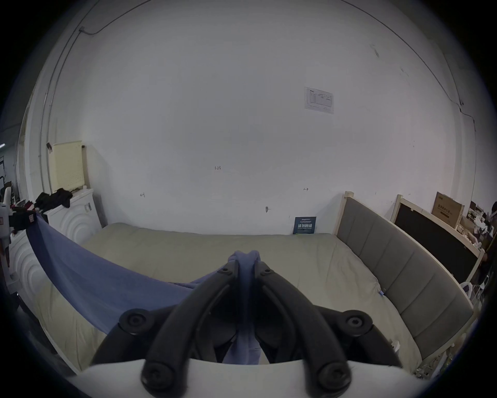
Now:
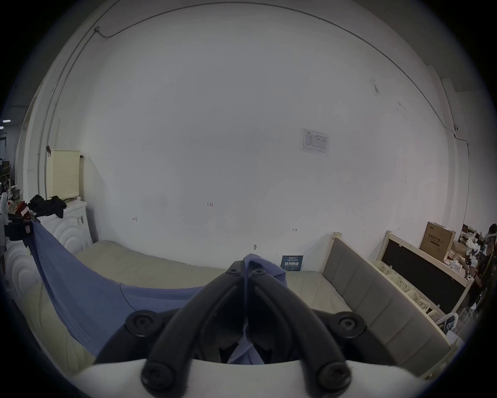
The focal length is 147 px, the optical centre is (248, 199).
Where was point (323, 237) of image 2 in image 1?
[335, 197]
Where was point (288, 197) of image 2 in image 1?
[297, 155]
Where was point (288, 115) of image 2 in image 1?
[289, 75]
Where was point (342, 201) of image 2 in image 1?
[352, 160]
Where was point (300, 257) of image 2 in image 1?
[313, 219]
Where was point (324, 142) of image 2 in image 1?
[329, 101]
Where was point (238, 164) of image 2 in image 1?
[243, 125]
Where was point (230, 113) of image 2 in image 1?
[230, 77]
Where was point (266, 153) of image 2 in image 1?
[270, 112]
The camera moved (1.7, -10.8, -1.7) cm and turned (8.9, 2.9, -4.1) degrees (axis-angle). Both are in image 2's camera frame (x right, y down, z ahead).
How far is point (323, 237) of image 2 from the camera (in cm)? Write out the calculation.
In image 1: (335, 197)
Lens distortion: too large to triangulate
Depth by eye: about 103.9 cm
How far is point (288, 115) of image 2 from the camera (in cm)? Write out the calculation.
In image 1: (289, 75)
Lens distortion: too large to triangulate
Depth by eye: about 87.5 cm
